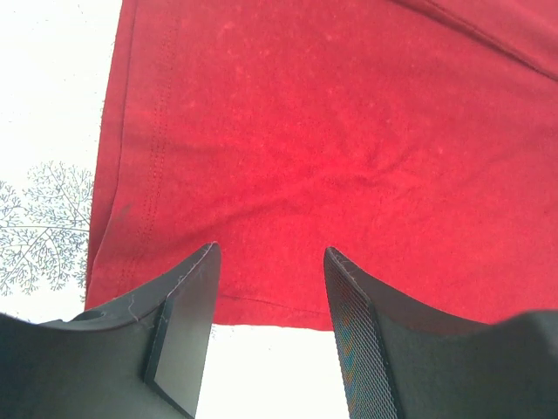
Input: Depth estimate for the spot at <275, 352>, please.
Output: approx. 25.6 cm
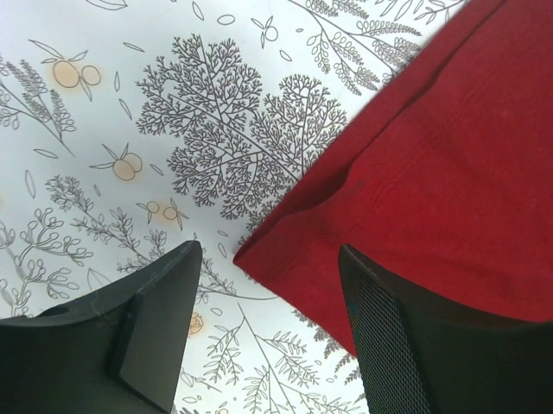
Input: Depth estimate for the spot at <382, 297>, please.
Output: approx. 9.0 cm
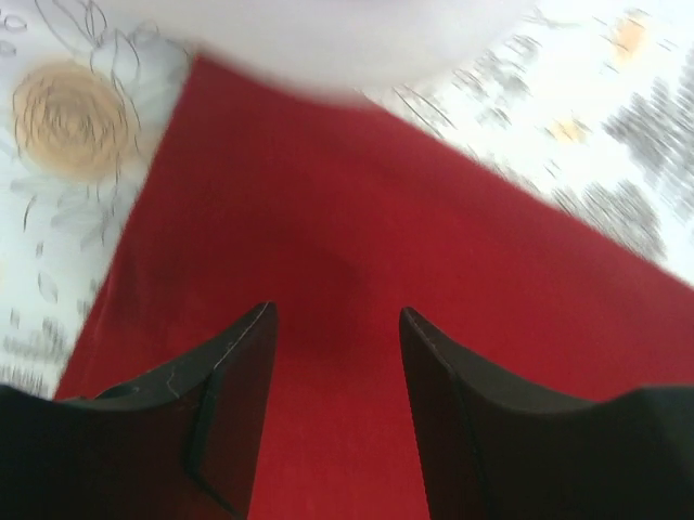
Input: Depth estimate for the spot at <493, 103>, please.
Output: approx. 17.1 cm
